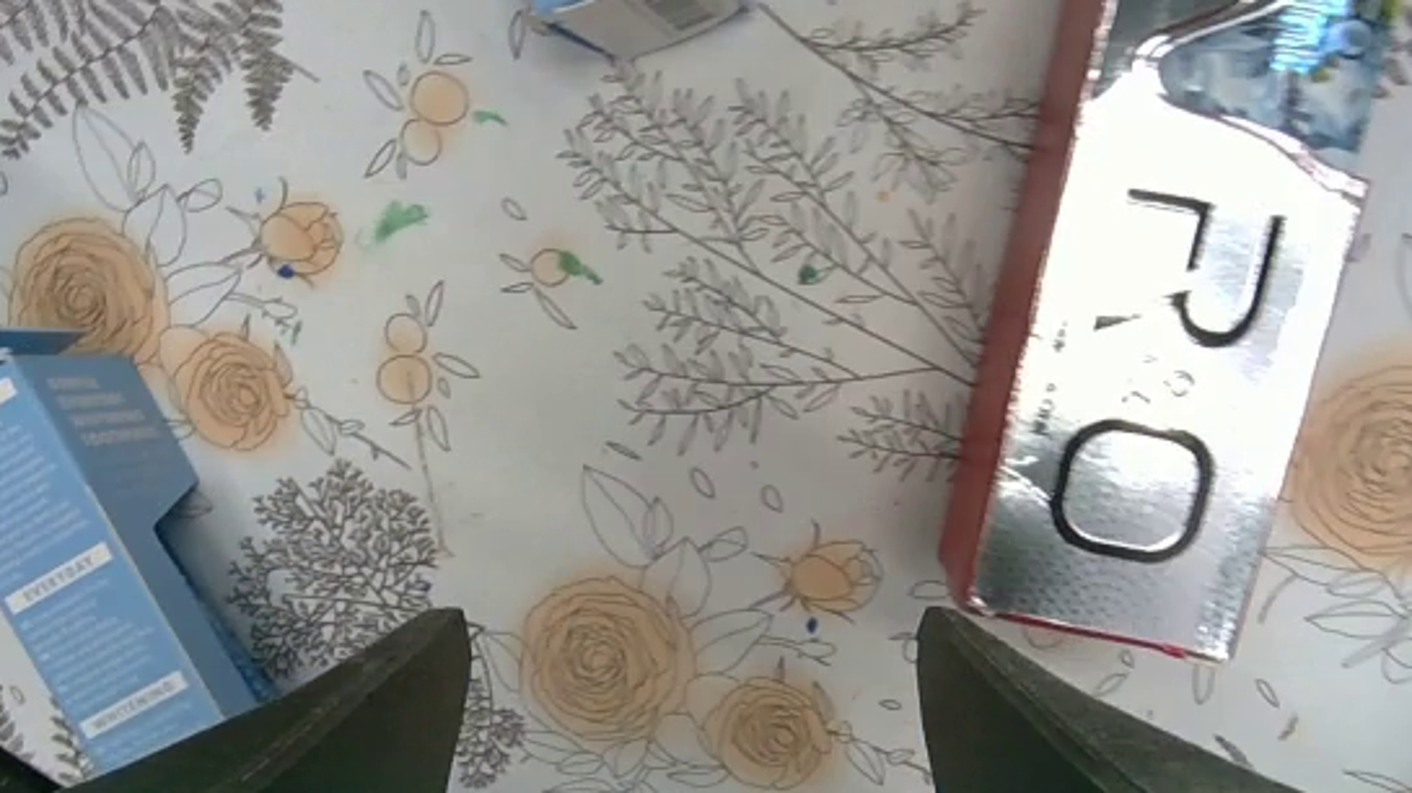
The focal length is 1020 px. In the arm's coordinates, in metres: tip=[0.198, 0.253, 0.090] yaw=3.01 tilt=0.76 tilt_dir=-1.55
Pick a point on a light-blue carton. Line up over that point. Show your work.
Light-blue carton: at (42, 447)
Going straight down, the gripper lands at: (743, 547)
Error right in the picture ≈ -0.137 m
Error up in the picture ≈ 0.023 m
Picture right, in the arm's axes = (cos(yaw), sin(yaw)) = (cos(3.01), sin(3.01)) = (-0.991, 0.131)
Picture up, in the arm's axes = (-sin(yaw), cos(yaw)) = (-0.131, -0.991)
Move = error right * picture right + error up * picture up = -0.137 * (-0.991, 0.131) + 0.023 * (-0.131, -0.991) = (0.133, -0.041) m
Target = tip + move = (0.198, 0.253) + (0.133, -0.041) = (0.331, 0.212) m
Length of the move = sqrt(0.133^2 + (-0.041)^2) = 0.139 m
Lined up already (within 0.02 m)? 0.139 >= 0.02, so no
